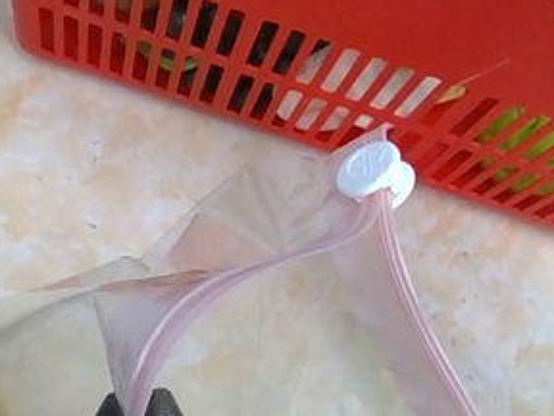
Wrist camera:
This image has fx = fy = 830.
Operator: what is distance of the spot at (100, 195) to the camera
Tell me briefly.
Robot: Looks like 49.0 centimeters.
Operator: how far apart the spot at (6, 380) and the spot at (100, 195)
Tell me briefly.
Robot: Around 12.8 centimeters, point to point.
Operator: How long would a straight line from the spot at (352, 97) to the spot at (276, 101) be? Tell me briefly.
Robot: 4.5 centimeters or so.
